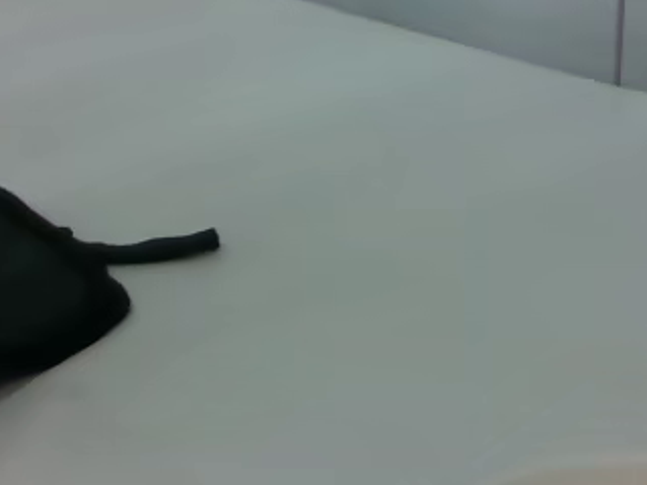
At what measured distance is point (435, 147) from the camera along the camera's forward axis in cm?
52.0

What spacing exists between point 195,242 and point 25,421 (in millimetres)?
112

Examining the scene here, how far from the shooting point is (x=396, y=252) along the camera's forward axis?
1.421 feet

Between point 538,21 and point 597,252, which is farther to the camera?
point 538,21

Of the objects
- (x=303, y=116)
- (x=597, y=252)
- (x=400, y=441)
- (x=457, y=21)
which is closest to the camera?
(x=400, y=441)

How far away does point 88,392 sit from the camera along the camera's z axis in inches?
14.23

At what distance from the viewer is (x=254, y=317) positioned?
39.6cm

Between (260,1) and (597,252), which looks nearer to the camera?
(597,252)

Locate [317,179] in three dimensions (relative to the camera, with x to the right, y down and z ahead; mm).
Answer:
(-2, -25, 498)

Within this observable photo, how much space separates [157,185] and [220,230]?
0.177 ft

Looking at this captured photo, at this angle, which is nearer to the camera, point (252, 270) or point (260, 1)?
point (252, 270)

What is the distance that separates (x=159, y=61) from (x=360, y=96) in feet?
0.411

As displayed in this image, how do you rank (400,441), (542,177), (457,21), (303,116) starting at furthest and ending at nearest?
(457,21), (303,116), (542,177), (400,441)

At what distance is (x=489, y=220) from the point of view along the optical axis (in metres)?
0.453

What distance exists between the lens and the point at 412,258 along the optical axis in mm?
429

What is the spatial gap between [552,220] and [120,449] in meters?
0.192

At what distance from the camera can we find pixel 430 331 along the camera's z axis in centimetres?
38.2

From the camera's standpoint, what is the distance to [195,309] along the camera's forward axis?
0.404 m

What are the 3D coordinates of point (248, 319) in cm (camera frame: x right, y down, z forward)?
(-2.4, 2.5, 39.7)

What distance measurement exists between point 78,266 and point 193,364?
0.223ft

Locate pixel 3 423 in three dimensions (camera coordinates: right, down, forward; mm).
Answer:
(-91, 51, 350)

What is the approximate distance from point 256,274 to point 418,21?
0.329 m

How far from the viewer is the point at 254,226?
0.461 meters
